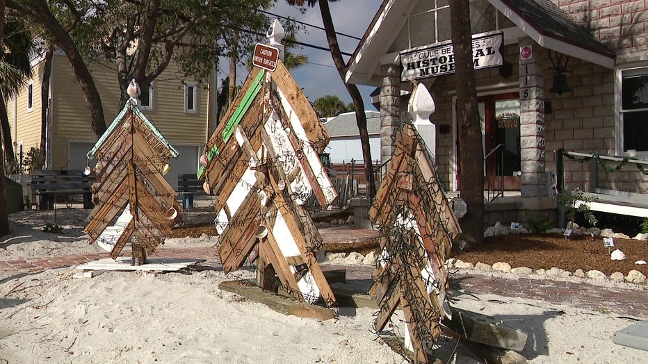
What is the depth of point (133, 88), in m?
6.762
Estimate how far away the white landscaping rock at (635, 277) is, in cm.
679.3
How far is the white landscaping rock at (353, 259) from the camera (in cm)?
853.1
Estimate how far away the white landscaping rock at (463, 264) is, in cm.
781.2
